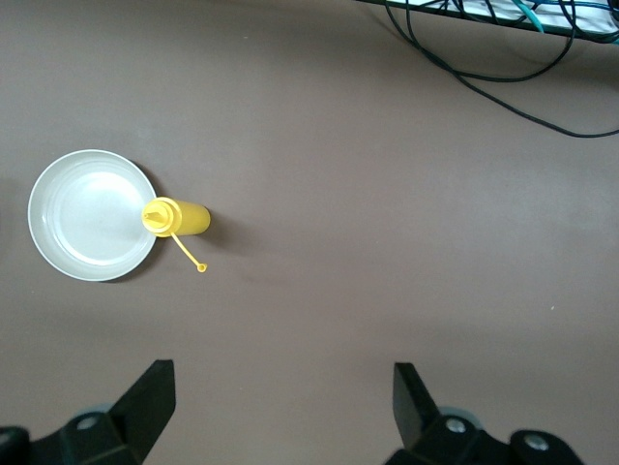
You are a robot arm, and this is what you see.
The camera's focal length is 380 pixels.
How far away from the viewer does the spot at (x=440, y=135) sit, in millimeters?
~584 millimeters.
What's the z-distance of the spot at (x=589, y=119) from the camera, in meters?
~0.584 meters.
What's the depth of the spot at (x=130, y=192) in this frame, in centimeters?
~57.7 centimeters.
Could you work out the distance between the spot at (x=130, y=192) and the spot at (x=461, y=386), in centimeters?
~60.6 centimeters.
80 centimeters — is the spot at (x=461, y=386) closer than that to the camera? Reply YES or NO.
YES.
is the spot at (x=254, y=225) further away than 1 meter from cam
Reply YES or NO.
NO.
